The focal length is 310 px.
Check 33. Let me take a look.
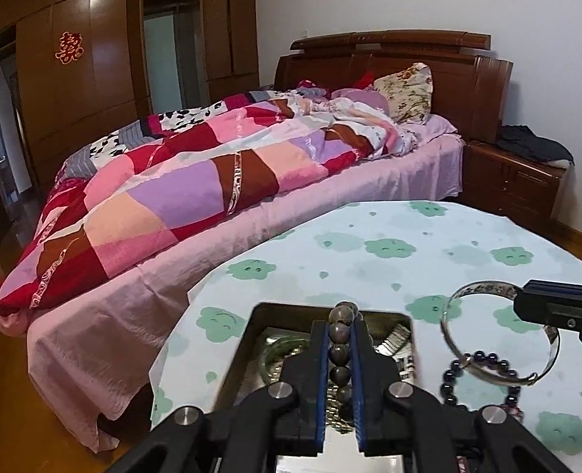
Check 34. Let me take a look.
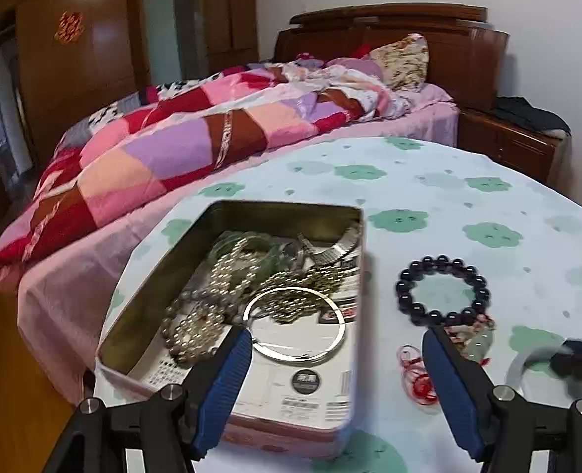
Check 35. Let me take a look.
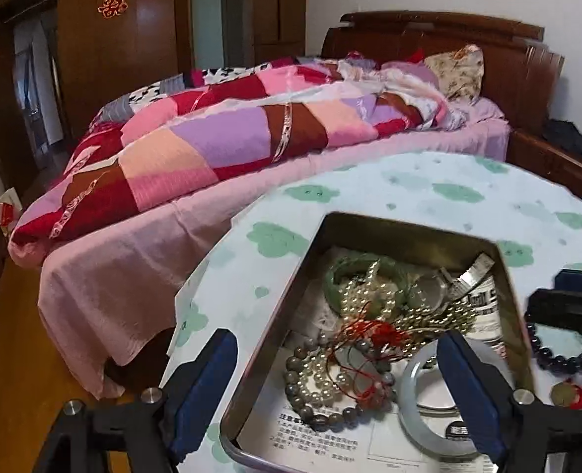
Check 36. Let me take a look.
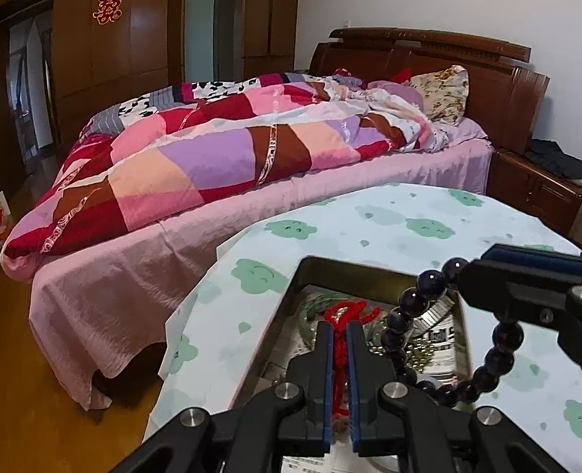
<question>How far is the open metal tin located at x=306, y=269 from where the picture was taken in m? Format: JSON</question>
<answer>{"result_m": 0.286}</answer>
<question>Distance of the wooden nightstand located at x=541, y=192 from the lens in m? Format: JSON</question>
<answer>{"result_m": 1.060}</answer>
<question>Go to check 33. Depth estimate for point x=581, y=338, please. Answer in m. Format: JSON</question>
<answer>{"result_m": 0.085}</answer>
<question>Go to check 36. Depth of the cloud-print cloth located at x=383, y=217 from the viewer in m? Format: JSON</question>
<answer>{"result_m": 0.414}</answer>
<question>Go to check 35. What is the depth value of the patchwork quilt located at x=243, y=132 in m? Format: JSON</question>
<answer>{"result_m": 0.762}</answer>
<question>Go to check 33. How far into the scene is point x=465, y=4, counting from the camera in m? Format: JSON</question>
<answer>{"result_m": 1.197}</answer>
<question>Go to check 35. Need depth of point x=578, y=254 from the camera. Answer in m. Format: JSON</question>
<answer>{"result_m": 0.237}</answer>
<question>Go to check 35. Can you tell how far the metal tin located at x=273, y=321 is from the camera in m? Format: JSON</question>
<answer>{"result_m": 0.161}</answer>
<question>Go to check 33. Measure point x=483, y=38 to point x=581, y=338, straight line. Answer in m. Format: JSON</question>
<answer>{"result_m": 1.779}</answer>
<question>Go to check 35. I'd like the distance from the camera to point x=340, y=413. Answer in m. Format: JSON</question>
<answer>{"result_m": 0.150}</answer>
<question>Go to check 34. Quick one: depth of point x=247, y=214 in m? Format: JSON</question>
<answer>{"result_m": 0.299}</answer>
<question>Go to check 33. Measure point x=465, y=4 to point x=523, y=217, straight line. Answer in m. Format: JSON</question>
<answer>{"result_m": 1.313}</answer>
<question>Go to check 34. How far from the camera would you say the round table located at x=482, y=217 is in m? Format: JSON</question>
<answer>{"result_m": 0.303}</answer>
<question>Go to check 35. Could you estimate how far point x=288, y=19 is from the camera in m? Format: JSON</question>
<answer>{"result_m": 2.745}</answer>
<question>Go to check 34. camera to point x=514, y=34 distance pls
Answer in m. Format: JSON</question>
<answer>{"result_m": 1.053}</answer>
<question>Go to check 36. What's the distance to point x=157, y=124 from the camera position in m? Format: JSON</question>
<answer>{"result_m": 0.909}</answer>
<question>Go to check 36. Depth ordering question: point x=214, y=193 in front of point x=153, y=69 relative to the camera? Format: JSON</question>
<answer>{"result": true}</answer>
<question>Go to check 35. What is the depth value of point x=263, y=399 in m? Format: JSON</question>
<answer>{"result_m": 0.159}</answer>
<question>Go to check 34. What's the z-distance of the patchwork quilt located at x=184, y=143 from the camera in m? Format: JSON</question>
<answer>{"result_m": 0.795}</answer>
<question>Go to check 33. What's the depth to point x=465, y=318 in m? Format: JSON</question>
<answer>{"result_m": 0.286}</answer>
